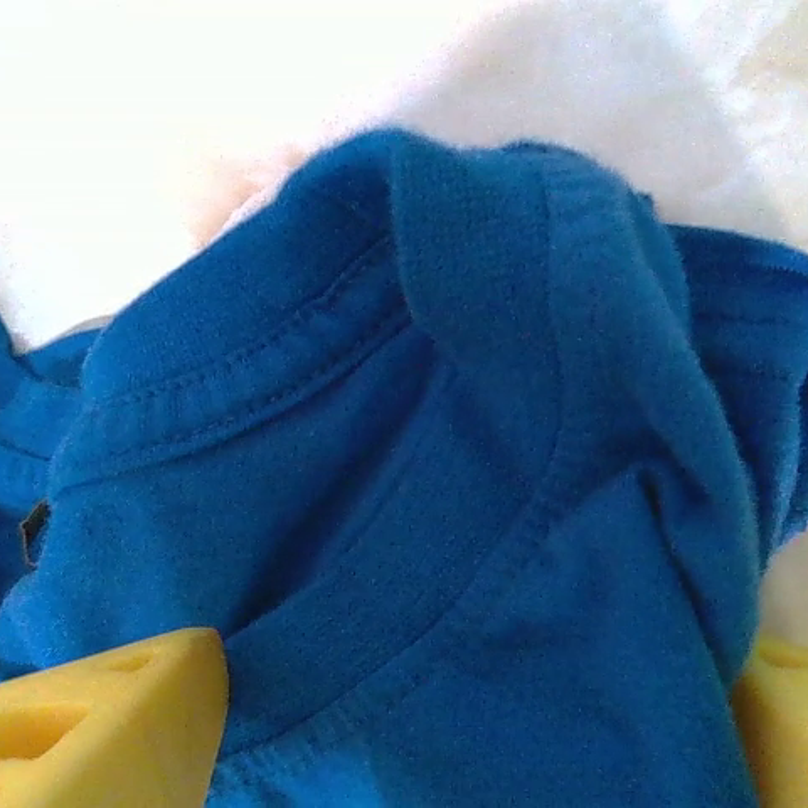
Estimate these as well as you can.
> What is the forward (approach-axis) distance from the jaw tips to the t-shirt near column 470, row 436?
0.006m
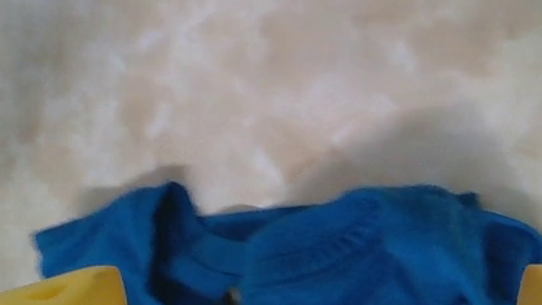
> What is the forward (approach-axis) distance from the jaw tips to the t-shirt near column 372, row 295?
0.061m
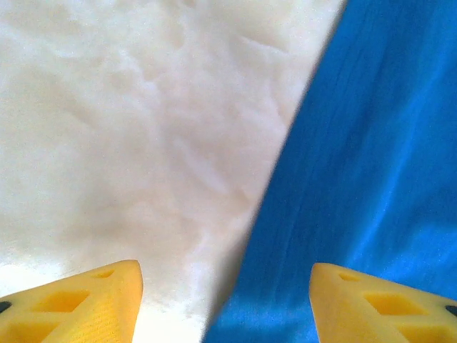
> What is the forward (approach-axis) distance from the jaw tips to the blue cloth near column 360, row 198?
0.049m
